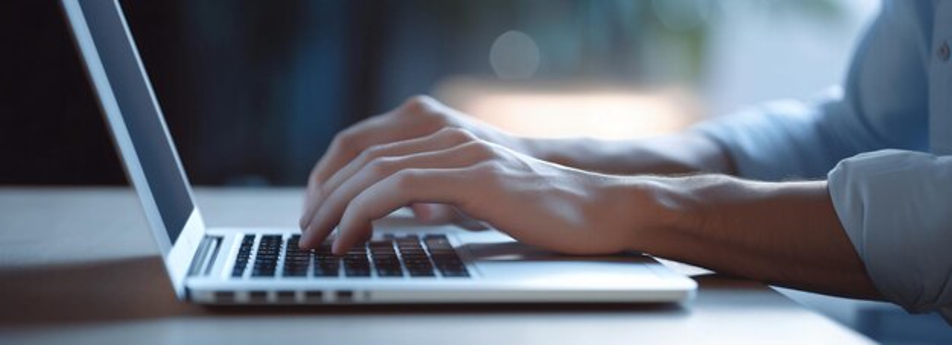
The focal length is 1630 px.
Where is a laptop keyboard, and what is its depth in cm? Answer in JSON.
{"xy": [353, 262], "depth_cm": 76.4}
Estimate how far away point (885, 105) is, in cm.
112.6
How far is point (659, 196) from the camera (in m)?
0.802
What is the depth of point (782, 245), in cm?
78.4
